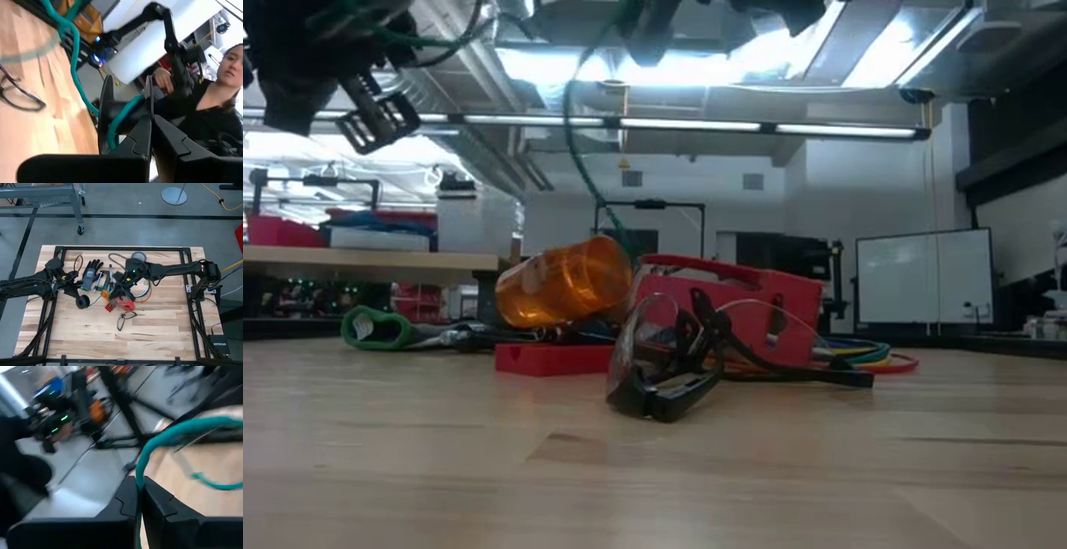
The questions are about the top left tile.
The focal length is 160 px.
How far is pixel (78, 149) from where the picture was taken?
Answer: Close to 38.5 centimetres.
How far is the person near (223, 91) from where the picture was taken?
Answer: Close to 69.0 centimetres.
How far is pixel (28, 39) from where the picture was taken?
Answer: Close to 51.0 centimetres.
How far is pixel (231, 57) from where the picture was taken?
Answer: Close to 66.8 centimetres.
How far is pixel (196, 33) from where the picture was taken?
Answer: Close to 501.2 centimetres.
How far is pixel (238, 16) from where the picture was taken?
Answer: Close to 245.0 centimetres.
